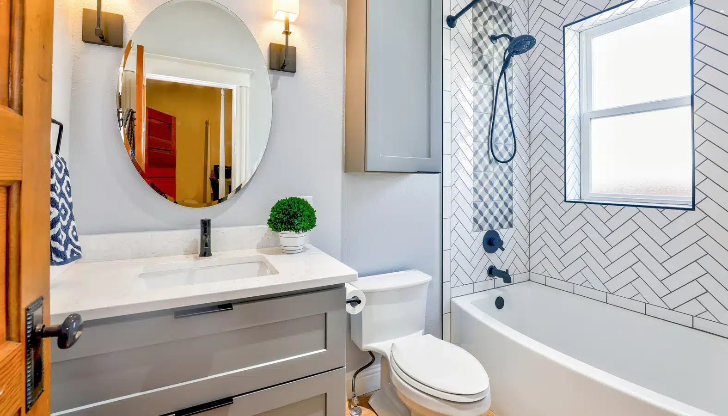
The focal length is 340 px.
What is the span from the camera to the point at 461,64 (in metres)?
2.15

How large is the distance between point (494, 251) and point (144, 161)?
205cm

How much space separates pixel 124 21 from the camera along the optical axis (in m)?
1.33

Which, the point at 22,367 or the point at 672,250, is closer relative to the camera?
the point at 22,367

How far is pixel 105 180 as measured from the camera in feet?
4.34

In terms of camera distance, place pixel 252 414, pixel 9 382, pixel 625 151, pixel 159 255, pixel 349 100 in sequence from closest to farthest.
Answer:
pixel 9 382, pixel 252 414, pixel 159 255, pixel 349 100, pixel 625 151

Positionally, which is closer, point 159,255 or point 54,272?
point 54,272

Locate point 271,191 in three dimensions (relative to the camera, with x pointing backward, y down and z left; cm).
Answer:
(-161, -8, 44)

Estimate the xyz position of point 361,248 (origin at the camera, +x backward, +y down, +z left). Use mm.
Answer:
(-1865, 223, 13)

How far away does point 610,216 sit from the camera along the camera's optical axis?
2014mm

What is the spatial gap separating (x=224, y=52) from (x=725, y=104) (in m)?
2.30

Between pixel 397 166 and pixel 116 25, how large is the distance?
50.0 inches

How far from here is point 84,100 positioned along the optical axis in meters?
1.28

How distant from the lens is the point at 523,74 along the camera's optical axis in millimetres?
2438

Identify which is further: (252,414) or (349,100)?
(349,100)

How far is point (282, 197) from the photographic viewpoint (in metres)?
1.63

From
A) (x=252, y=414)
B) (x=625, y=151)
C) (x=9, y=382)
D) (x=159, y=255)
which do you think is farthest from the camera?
(x=625, y=151)

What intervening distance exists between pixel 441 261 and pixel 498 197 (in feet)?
2.08

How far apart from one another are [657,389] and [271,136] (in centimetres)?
227

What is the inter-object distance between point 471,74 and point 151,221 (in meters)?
1.98

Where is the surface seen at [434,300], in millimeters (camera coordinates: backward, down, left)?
(-2113, 570, -437)

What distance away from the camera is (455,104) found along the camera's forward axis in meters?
2.12

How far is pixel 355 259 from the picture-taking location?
1849 millimetres
